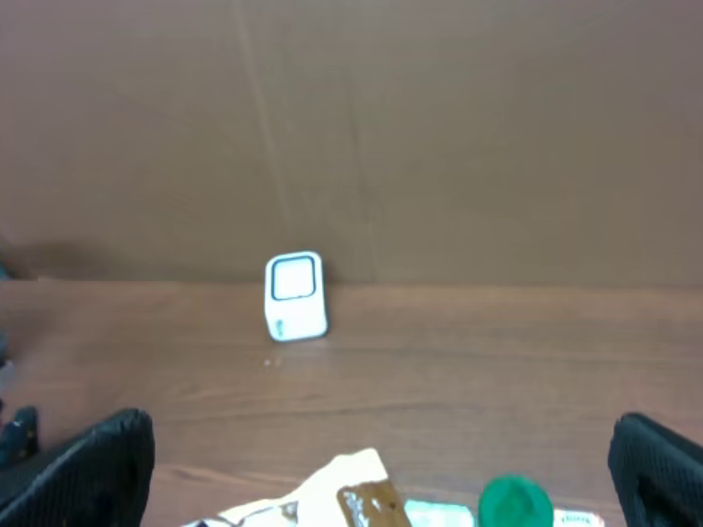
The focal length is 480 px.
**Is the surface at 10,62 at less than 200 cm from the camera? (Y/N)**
Y

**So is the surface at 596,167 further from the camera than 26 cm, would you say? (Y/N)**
Y

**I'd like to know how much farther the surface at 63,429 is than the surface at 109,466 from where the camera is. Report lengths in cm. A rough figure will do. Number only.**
60

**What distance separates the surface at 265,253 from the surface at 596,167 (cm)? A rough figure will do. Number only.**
56

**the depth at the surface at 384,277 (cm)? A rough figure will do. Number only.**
84

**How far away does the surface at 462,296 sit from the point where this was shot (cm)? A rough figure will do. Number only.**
78

